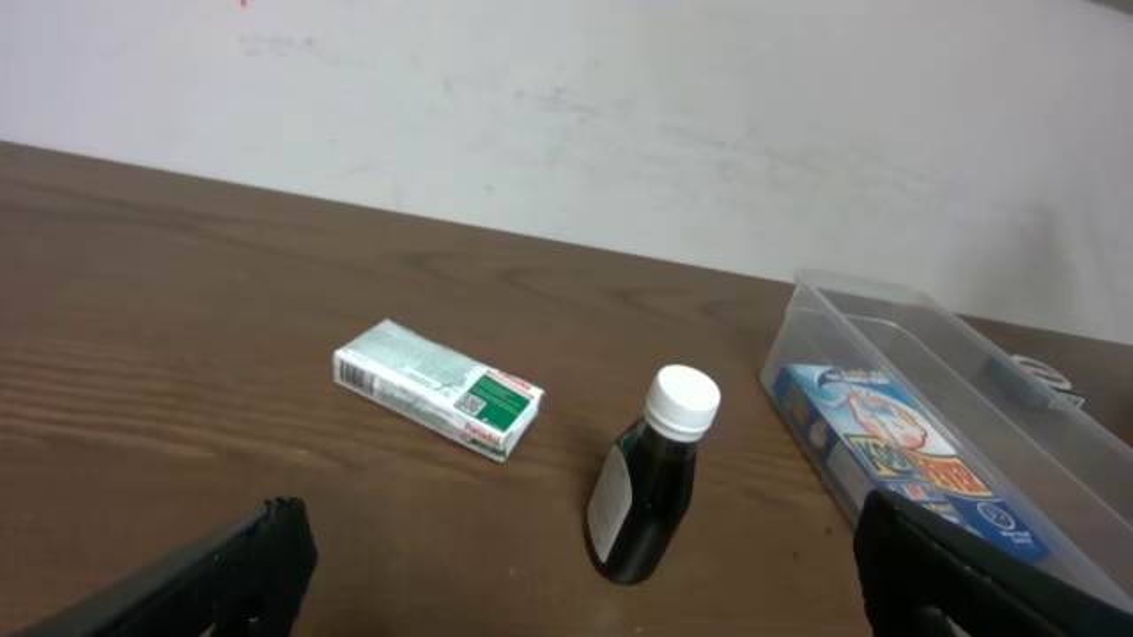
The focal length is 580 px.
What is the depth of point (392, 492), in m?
0.30
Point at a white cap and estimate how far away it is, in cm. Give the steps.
Location: (682, 400)
Endpoints: (665, 436), (698, 370)
Size in pixels = √((698 - 665)² + (436 - 370)²) = 74 px
True size ≈ 3.4 cm
Depth = focal length · true size / size in pixels = 580 · 3.4 / 74 = 26.6 cm
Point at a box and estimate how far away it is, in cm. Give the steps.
Location: (454, 395)
Endpoints: (352, 343), (525, 428)
Size in pixels = √((525 - 352)² + (428 - 343)²) = 193 px
True size ≈ 12.1 cm
Depth = focal length · true size / size in pixels = 580 · 12.1 / 193 = 36.4 cm
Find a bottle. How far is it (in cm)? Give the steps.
Location: (643, 492)
Endpoints: (608, 457), (691, 489)
Size in pixels = √((691 - 608)² + (489 - 457)²) = 89 px
True size ≈ 4.2 cm
Depth = focal length · true size / size in pixels = 580 · 4.2 / 89 = 27.4 cm
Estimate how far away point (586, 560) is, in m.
0.30
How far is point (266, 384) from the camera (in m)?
0.35
